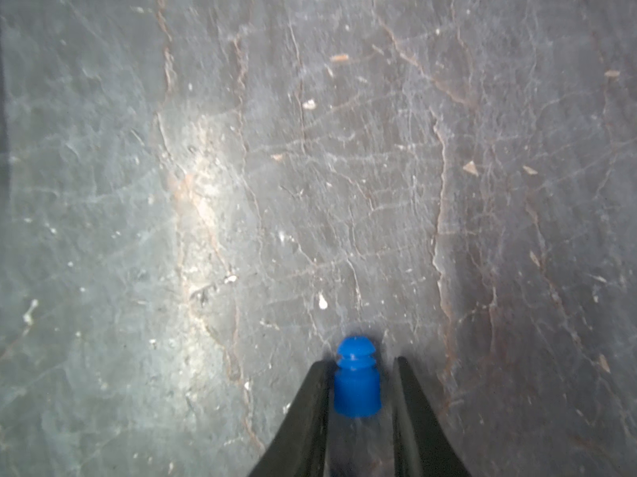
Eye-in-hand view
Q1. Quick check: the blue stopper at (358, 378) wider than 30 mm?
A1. no

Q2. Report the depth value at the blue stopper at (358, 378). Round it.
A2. 9 cm

